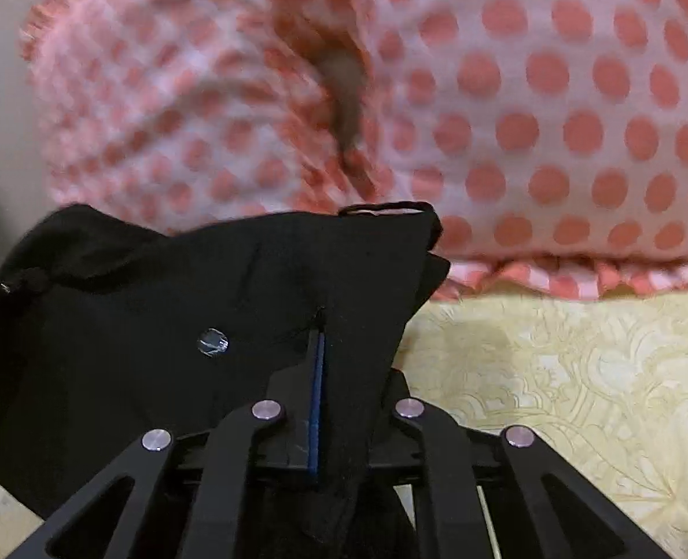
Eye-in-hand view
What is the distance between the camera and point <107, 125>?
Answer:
It's roughly 0.284 metres from the lens.
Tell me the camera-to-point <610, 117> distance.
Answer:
0.157 metres, roughly.
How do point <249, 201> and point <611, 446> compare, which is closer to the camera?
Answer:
Point <611, 446> is in front.
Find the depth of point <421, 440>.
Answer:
Roughly 0.069 metres from the viewpoint.
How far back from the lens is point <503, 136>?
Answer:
I'd estimate 0.196 metres.
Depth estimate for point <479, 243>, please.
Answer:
Around 0.245 metres.
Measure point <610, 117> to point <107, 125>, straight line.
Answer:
Straight line: 0.433 metres.
